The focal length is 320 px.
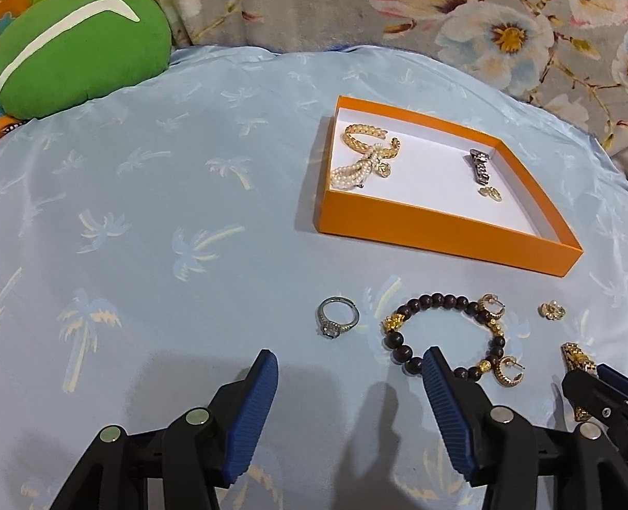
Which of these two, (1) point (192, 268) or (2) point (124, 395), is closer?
(2) point (124, 395)

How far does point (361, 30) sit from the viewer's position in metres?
0.46

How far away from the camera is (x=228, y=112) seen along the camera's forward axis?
32.9 cm

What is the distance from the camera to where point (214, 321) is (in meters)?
0.15

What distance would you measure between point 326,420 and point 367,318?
2.30 inches

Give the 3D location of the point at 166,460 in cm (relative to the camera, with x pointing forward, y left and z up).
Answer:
(5.7, 3.6, -4.7)

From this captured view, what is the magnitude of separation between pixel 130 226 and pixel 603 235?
1.577ft

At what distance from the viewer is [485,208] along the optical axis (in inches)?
10.11

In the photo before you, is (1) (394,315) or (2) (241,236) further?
(2) (241,236)

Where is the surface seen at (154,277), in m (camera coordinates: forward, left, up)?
(0.159, 0.088, -0.011)

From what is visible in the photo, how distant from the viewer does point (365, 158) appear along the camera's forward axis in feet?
0.83

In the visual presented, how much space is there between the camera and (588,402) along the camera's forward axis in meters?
0.10

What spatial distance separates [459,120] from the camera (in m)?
0.40

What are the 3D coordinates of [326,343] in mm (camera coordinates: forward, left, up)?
(145, -5, -41)

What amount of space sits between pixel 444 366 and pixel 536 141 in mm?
489

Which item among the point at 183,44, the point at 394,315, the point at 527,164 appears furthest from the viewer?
the point at 183,44

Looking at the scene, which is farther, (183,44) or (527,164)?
(183,44)

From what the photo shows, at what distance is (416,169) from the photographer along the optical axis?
0.29 meters

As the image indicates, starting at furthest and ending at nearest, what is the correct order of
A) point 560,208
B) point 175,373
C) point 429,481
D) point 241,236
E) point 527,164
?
point 527,164
point 560,208
point 241,236
point 175,373
point 429,481

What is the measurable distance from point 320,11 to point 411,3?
15.5 cm

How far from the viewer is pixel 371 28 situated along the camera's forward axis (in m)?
0.45

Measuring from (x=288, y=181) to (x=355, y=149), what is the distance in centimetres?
8.9

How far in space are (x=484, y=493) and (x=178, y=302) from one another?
172 millimetres
